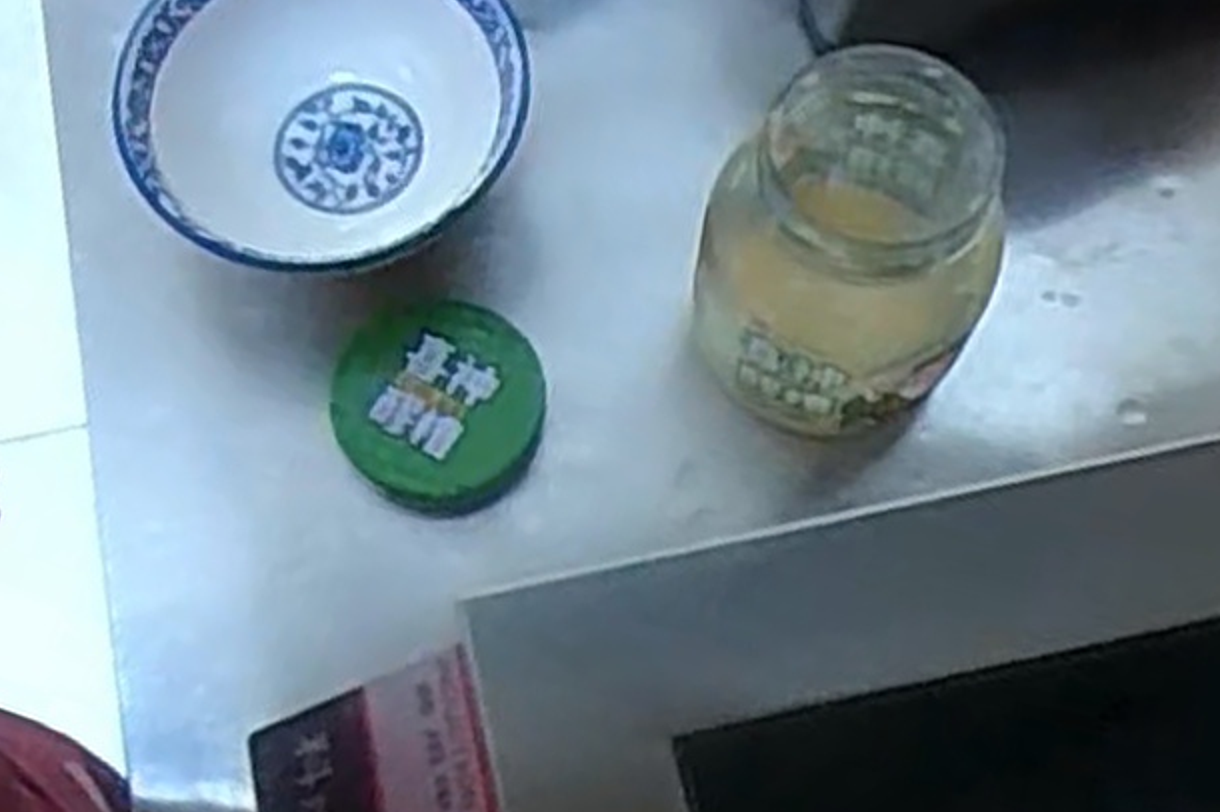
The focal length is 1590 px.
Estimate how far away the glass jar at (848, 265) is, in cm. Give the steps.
Opposite edges: (846, 48), (846, 435)
Actual size ~ 14.2 cm
Size in the image = 435 - 48 = 387 px
Depth = focal length * actual size / size in the image = 1590 * 14.2 / 387 = 58.3 cm
